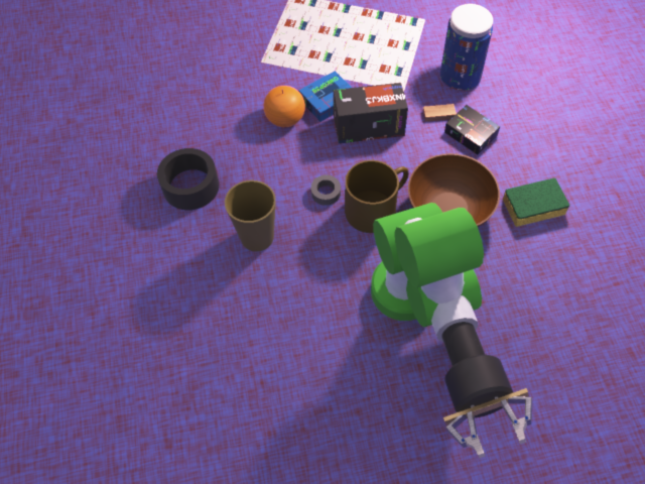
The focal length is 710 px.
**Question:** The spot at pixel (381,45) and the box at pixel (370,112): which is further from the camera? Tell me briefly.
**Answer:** The spot at pixel (381,45) lies farther out.

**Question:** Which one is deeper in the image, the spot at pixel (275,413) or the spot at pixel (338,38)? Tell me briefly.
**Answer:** That's the spot at pixel (338,38).

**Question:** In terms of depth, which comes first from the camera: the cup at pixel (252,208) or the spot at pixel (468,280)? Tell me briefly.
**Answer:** The spot at pixel (468,280), I think.

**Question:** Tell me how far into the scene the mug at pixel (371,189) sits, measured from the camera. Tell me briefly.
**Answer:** 1.28 m, roughly.

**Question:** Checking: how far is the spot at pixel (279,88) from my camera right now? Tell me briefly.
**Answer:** Maybe 1.33 m.

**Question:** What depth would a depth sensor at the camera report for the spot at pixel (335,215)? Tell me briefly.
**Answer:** Estimated at 1.26 m.

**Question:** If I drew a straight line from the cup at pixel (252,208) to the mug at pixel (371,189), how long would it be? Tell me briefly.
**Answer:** They're about 0.22 m apart.

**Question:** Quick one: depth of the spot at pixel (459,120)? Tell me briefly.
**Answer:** About 1.33 m from the camera.

